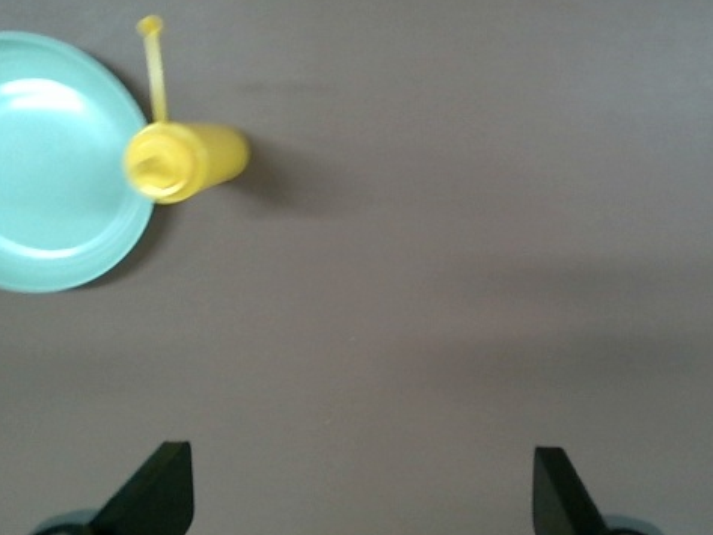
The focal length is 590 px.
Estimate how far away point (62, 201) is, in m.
0.473
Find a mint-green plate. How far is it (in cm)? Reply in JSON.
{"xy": [29, 205], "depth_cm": 47.2}
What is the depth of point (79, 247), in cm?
47.9
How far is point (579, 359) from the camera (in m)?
0.539
